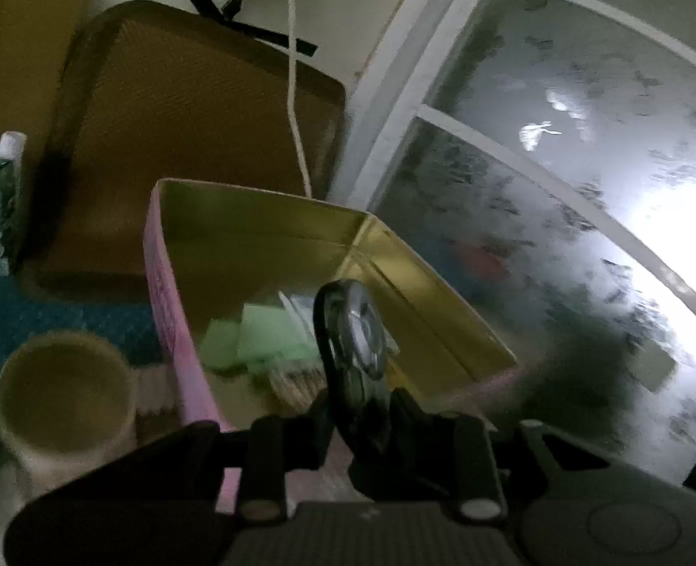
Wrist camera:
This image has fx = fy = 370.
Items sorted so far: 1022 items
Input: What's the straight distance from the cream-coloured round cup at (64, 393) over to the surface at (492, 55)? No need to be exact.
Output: 57cm.
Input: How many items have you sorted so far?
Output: I have sorted 1022 items so far.
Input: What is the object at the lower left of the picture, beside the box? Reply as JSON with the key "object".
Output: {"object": "round cream-coloured container"}
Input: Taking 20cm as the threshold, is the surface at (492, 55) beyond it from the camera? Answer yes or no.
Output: Yes.
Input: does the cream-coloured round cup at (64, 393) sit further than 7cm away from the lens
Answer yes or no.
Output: Yes.
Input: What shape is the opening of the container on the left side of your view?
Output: The opening is round.
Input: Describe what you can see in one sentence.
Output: A black gripper is holding a dark, rounded object over an open pink box with a gold-coloured inside that contains pale green pieces, with a round container to the left, a brown panel behind and a framed glass surface on the right.
